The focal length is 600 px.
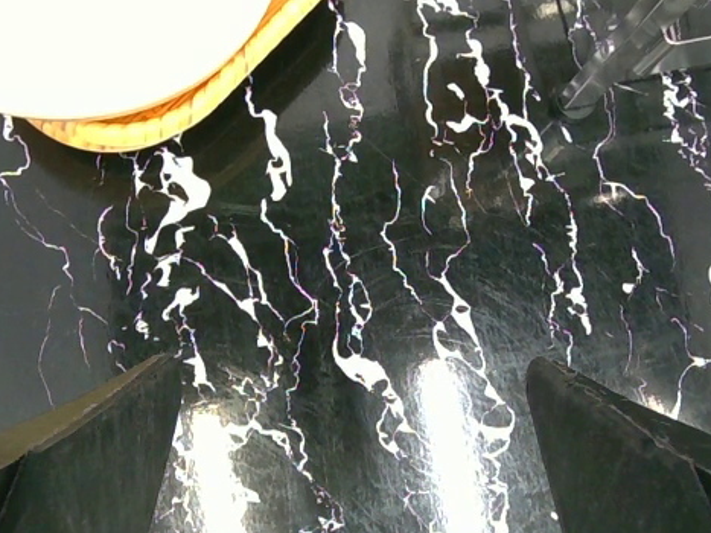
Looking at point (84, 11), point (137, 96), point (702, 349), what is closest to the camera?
point (137, 96)

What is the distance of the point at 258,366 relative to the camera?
31.4 cm

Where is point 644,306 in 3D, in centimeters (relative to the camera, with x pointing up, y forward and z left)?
(-2.3, 33.2, -16.4)

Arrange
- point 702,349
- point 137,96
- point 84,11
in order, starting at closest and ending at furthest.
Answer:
point 137,96 → point 84,11 → point 702,349

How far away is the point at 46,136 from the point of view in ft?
1.08

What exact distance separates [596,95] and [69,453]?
319mm

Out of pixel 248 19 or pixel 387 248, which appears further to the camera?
pixel 387 248

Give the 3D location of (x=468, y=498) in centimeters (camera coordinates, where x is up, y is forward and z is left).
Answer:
(-12.3, 30.7, -6.0)

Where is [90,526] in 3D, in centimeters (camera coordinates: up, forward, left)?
(-4.4, 9.7, 4.5)

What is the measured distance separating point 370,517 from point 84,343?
6.91 inches

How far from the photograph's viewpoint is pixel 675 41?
0.34 m

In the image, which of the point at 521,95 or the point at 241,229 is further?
the point at 521,95

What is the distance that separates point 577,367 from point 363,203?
15.0cm

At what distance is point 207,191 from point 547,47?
0.710ft

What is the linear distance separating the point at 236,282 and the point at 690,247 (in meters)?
0.26

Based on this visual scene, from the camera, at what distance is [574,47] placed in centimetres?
35.8

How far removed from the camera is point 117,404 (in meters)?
0.11

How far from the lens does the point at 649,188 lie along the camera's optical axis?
345mm

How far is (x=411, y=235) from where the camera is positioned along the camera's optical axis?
0.33m

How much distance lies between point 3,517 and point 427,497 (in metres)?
0.26

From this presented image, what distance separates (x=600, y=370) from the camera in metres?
0.32

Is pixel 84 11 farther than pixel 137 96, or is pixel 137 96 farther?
pixel 84 11

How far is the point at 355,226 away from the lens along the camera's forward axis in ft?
1.08
